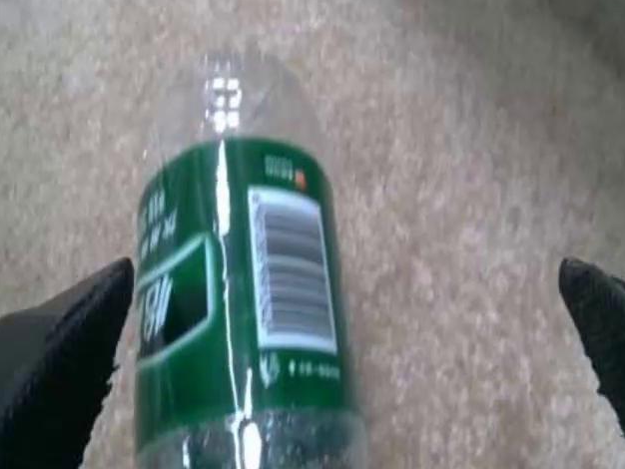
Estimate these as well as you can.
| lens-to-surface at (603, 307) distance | 104 mm. |
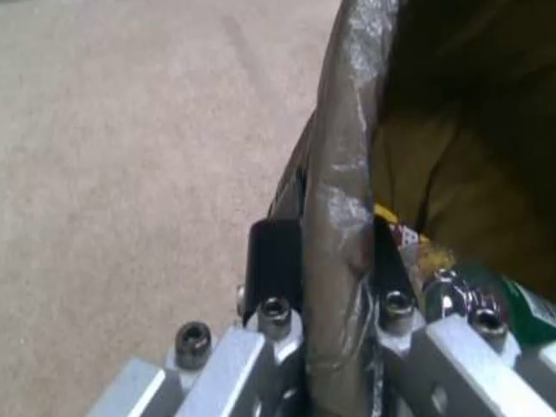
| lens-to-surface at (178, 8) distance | 1279 mm. |
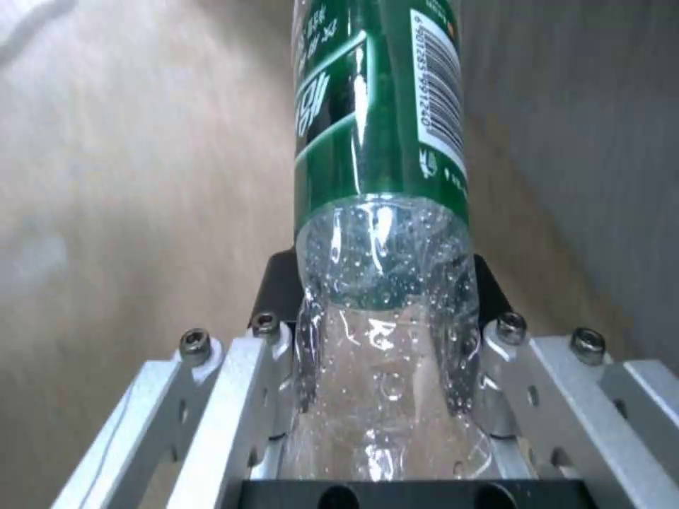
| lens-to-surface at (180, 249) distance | 348 mm. |
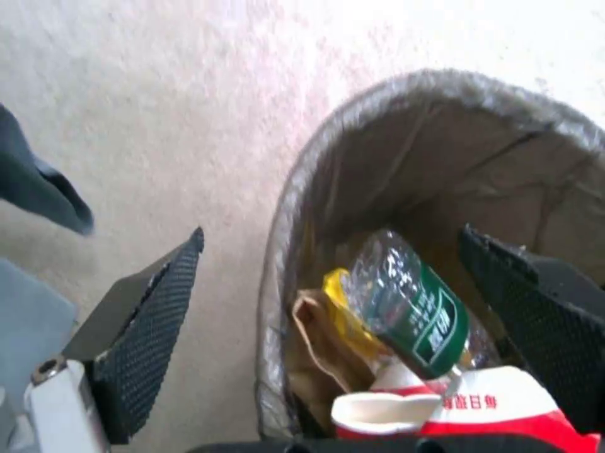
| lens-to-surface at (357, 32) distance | 601 mm. |
